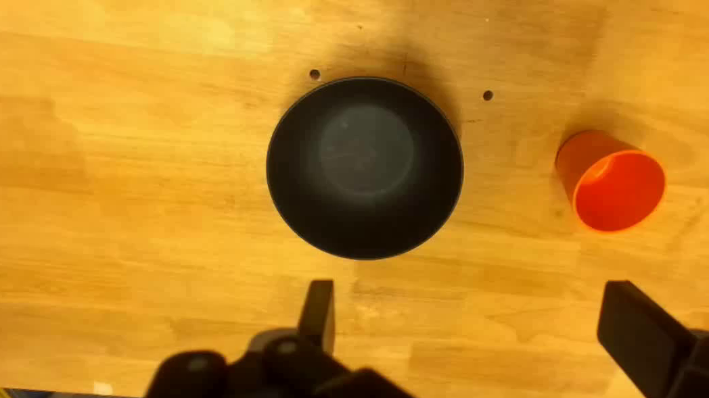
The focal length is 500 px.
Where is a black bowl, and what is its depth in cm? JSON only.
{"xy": [364, 169], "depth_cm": 50.0}
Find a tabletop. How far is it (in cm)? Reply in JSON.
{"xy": [145, 271], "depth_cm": 57.9}
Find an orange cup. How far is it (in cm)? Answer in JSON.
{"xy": [618, 193], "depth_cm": 47.3}
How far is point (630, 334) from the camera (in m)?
0.142
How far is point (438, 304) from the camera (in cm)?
59.5
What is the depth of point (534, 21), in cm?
43.0
